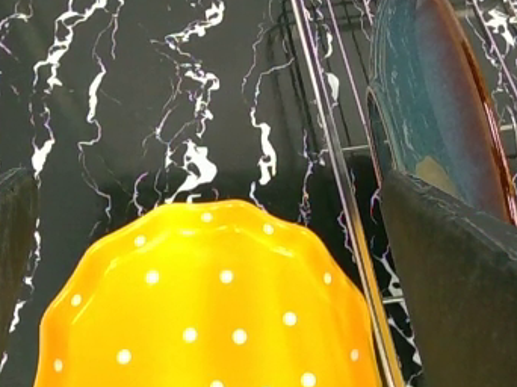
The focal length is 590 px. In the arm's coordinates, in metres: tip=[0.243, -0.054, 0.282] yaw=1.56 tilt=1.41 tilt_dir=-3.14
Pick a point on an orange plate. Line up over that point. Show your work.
Orange plate: pixel (207, 340)
Where the gripper would land: (235, 347)
Offset right in the image ≈ -0.016 m
Offset up in the image ≈ 0.004 m
Image right, in the arm's axes = (cos(yaw), sin(yaw)) = (cos(1.56), sin(1.56)) = (0.011, 1.000)
Image up, in the arm's axes = (-sin(yaw), cos(yaw)) = (-1.000, 0.011)
Move = offset right × image right + offset up × image up = -0.016 × (0.011, 1.000) + 0.004 × (-1.000, 0.011) = (-0.004, -0.016) m
Goal = tip + move = (0.243, -0.054) + (-0.004, -0.016) = (0.239, -0.070) m
Distance to move = √((-0.004)² + (-0.016)²) = 0.016 m
Lined up before moving (within 0.02 m)? 0.016 < 0.02, so yes
